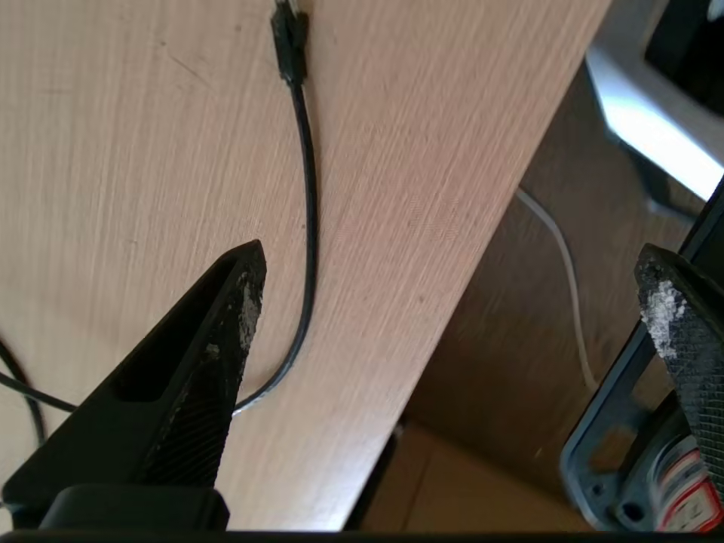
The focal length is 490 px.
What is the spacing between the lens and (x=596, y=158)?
2.838 ft

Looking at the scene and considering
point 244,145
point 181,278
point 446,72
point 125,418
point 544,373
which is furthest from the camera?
point 544,373

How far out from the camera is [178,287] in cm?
31.1

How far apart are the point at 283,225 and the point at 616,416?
0.21 meters

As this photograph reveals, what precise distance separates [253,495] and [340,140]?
265 mm

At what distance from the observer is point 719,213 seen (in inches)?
8.18

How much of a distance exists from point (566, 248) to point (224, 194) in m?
0.82

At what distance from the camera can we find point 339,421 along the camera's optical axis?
12.31 inches

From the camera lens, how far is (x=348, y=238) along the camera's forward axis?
0.852ft

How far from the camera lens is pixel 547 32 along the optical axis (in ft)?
0.63

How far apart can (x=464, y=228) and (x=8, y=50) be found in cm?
26.2

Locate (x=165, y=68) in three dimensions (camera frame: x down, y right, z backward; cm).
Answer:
(-10.1, -9.7, -25.7)

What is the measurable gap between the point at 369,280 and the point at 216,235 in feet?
0.30

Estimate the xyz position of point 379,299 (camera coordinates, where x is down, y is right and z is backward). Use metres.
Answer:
(0.015, 0.010, -0.268)

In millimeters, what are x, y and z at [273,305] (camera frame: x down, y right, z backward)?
(20, -50, -292)

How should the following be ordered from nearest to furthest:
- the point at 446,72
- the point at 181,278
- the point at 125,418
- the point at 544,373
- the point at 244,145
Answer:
the point at 125,418 < the point at 446,72 < the point at 244,145 < the point at 181,278 < the point at 544,373

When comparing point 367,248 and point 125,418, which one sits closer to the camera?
point 125,418

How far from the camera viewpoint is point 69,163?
0.30 m

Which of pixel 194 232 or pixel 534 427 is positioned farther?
pixel 534 427

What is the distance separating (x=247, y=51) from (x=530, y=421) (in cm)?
106.7

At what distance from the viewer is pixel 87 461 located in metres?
0.07

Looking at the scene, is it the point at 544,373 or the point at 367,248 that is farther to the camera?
the point at 544,373

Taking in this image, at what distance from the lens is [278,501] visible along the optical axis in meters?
0.36
